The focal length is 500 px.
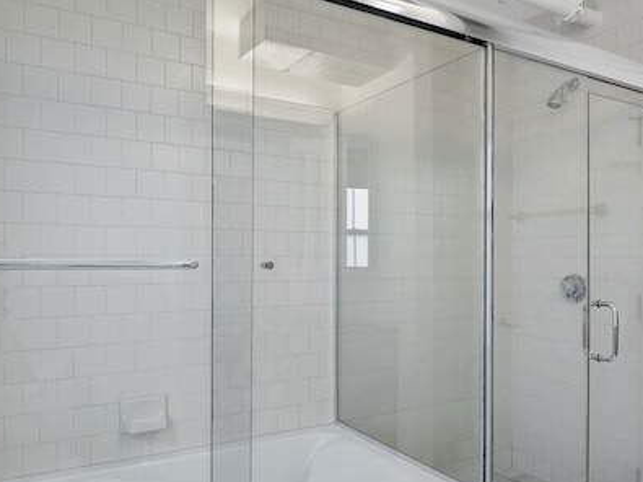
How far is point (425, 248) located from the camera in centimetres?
190

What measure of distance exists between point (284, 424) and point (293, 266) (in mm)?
637

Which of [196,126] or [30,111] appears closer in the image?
[30,111]

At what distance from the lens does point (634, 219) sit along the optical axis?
7.59 ft

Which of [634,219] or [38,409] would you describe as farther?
[634,219]

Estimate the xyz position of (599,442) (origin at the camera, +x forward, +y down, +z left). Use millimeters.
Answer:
(2158, 855, -1172)

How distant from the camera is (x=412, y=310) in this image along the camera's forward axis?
1914 mm

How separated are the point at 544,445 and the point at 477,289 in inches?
31.9

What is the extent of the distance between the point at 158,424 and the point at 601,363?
5.95ft

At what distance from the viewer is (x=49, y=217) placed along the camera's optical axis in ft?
5.42

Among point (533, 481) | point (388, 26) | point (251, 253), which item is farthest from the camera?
point (533, 481)

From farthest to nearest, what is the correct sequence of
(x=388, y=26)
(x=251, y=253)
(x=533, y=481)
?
1. (x=533, y=481)
2. (x=388, y=26)
3. (x=251, y=253)

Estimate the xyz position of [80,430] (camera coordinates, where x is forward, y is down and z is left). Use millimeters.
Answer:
(1636, 651, 827)

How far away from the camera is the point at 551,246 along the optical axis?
2.15 m

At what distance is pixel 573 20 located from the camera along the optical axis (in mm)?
2663

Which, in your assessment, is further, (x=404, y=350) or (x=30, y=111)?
(x=404, y=350)

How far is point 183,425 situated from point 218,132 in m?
1.04

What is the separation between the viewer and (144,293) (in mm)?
1826

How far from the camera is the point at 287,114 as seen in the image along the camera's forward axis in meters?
1.78

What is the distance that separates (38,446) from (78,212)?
2.61 ft

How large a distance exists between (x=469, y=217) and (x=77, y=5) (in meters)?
1.53

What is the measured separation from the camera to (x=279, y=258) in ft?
5.76

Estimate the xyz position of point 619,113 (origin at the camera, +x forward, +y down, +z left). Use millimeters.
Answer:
(2280, -539, -1268)
